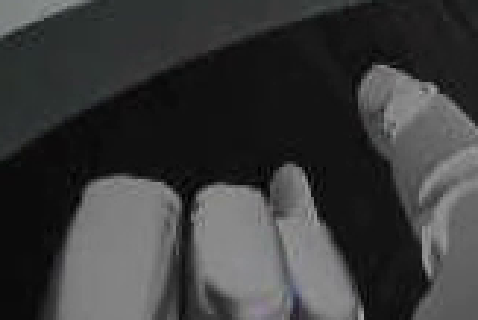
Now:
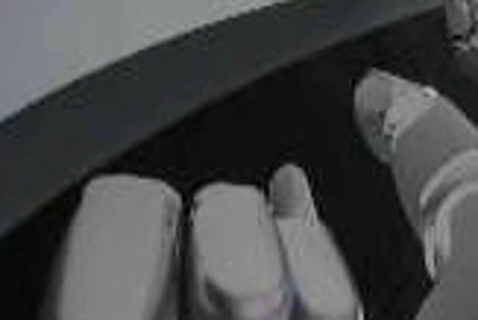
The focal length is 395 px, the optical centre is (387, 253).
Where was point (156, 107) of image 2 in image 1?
[132, 58]
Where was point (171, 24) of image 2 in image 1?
out of view
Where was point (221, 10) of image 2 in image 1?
out of view
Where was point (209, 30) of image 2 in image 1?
out of view
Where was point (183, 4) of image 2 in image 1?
out of view
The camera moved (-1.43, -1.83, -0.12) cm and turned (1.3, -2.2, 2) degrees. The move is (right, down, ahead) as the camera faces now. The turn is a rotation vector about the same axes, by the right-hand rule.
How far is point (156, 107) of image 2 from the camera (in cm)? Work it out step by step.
Same point in image 1: (132, 58)
Lens distortion: too large to triangulate
Depth: about 26.5 cm
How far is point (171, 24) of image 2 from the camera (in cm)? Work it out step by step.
Same point in image 1: out of view, so can't triangulate
Depth: about 18.7 cm
